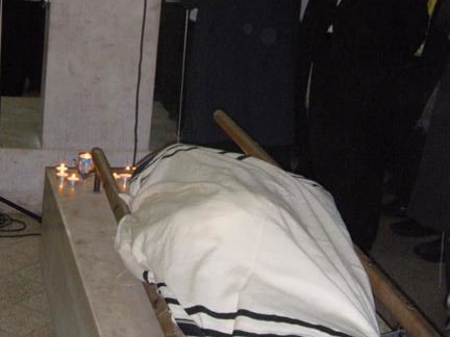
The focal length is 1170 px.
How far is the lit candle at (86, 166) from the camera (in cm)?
492.4
